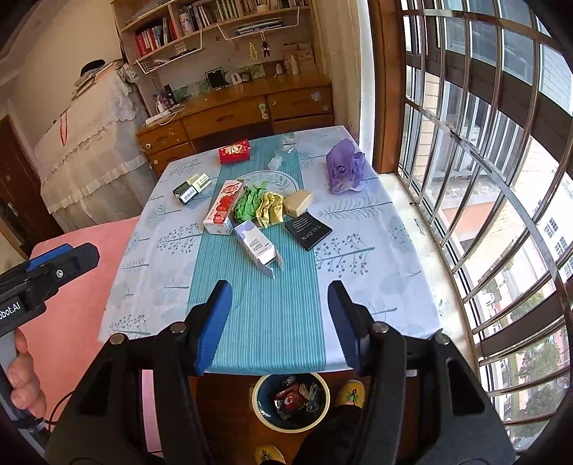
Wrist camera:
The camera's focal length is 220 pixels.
Query: Estimate the camera's range to point (261,356).
Result: 10.8 inches
Query: does the round waste bin sit further than 40 inches away from the lens
If something is missing from the image, reply 'missing'.
Result: no
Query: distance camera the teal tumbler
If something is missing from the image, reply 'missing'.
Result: missing
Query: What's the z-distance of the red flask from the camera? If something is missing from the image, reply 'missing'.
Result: missing
Query: How far off is point (122,321) from whoever took this picture?
Result: 13.2 inches
